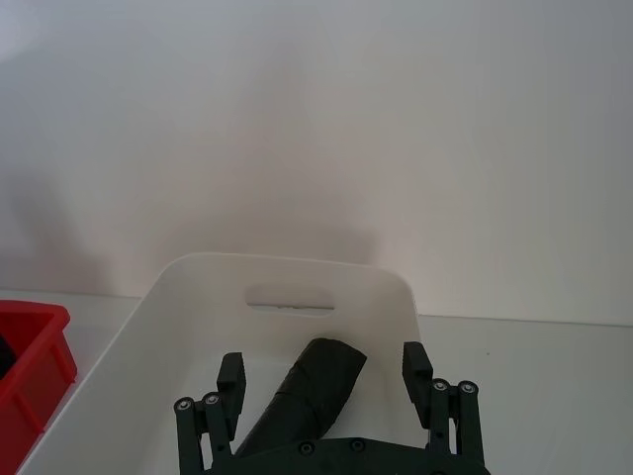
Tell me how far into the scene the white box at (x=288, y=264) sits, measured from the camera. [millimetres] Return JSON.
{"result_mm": 327}

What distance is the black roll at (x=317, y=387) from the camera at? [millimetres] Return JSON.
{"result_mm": 296}

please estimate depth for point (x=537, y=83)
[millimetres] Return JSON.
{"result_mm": 304}

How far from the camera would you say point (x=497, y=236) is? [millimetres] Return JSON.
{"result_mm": 383}

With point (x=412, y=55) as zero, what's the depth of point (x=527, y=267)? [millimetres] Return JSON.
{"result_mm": 104}

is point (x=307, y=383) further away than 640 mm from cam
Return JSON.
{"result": false}

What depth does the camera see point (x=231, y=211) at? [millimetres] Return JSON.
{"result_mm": 382}

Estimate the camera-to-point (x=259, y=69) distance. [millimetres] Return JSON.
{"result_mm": 310}

